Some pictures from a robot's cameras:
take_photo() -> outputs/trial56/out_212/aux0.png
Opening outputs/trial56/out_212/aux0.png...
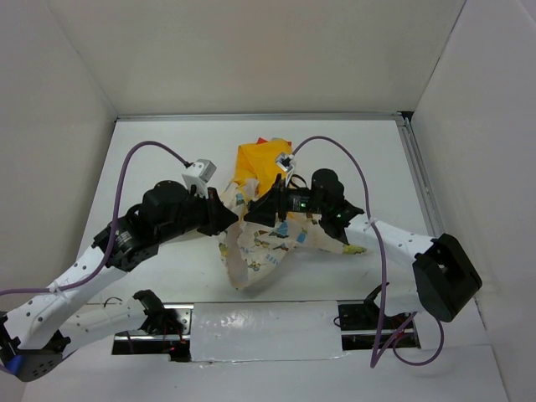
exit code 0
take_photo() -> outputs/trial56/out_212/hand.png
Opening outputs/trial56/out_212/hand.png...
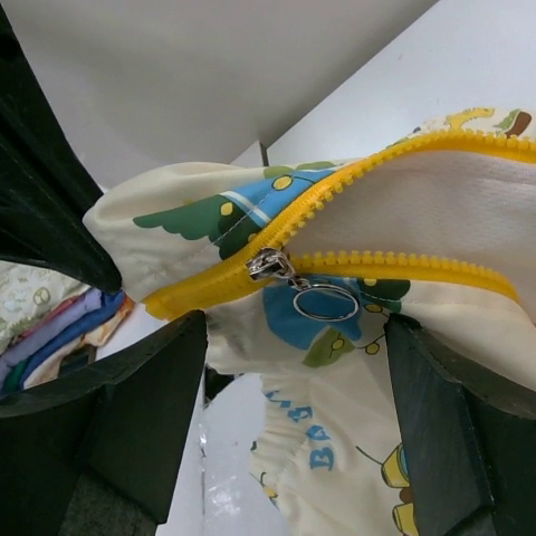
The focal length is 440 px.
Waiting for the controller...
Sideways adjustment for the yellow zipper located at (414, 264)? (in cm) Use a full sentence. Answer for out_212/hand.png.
The lateral move that lines the hand up with the yellow zipper located at (414, 264) is 3.6 cm to the right.
